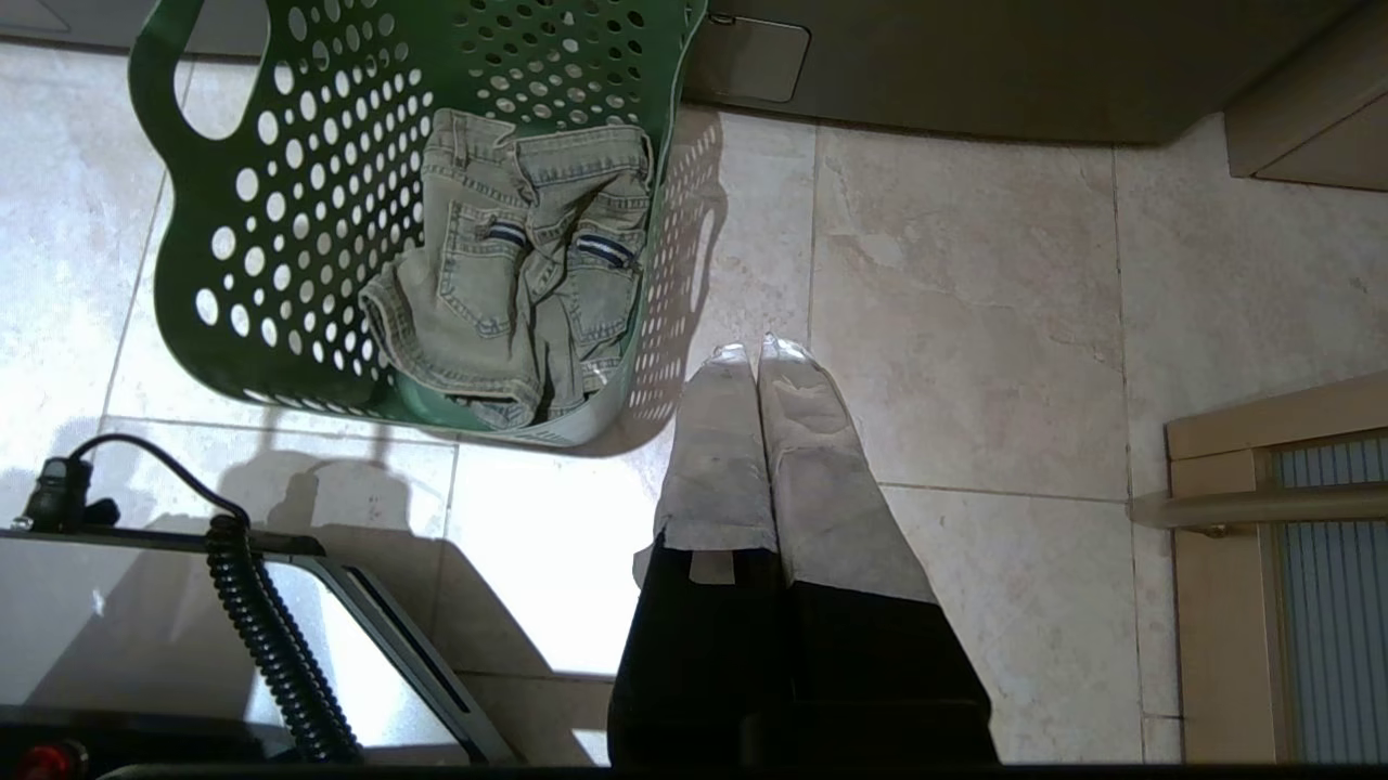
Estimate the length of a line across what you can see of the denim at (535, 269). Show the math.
Actual size ≈ 19.8 cm
Endpoints: (424, 239), (635, 297)
Size in the image = sqrt((635 - 424)^2 + (297 - 239)^2) = 219 px
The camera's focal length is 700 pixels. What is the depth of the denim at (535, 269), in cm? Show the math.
Depth = focal length * actual size / size in the image = 700 * 19.8 / 219 = 63.3 cm
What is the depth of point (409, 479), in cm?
66.7
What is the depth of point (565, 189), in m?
0.639
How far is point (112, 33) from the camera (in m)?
0.674
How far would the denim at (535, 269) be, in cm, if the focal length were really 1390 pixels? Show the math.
Depth = focal length * actual size / size in the image = 1390 * 19.8 / 219 = 125.7 cm
